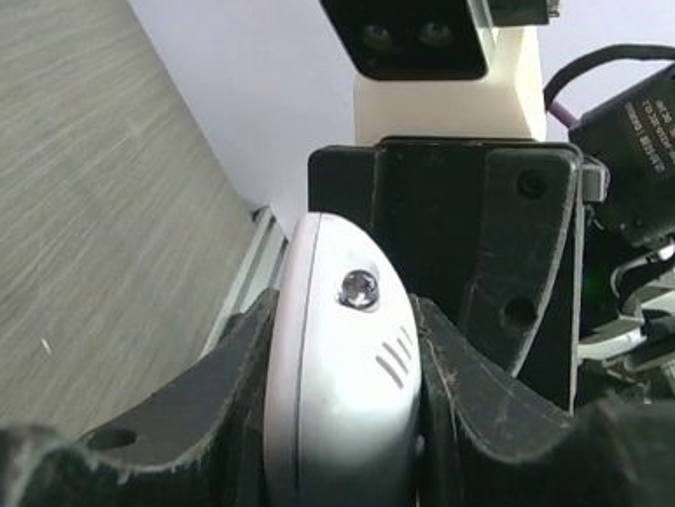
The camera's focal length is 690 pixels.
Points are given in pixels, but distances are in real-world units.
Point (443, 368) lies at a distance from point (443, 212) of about 92 mm.
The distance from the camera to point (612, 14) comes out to 641 mm.
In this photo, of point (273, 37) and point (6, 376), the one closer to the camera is point (6, 376).
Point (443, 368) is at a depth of 100 mm.
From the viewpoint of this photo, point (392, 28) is 178 mm away.
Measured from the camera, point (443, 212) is 187 mm away.
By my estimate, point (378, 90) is 201 mm from the camera.
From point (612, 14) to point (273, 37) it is 329 mm.
